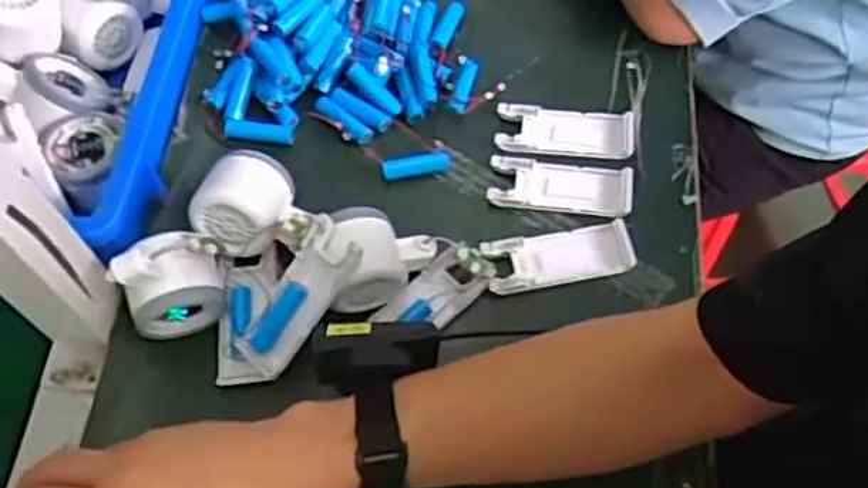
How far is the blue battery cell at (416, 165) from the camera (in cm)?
62.7
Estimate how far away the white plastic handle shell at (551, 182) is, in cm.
62.6
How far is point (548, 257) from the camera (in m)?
0.592
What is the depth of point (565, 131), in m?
0.641
